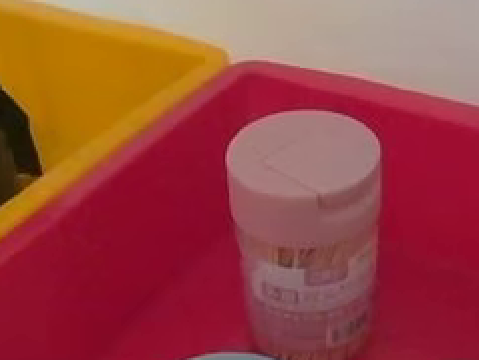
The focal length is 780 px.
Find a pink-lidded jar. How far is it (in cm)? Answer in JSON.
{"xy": [305, 181], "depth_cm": 23.6}
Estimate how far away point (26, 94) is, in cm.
40.8
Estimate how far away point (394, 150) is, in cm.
29.6
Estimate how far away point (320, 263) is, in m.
0.246
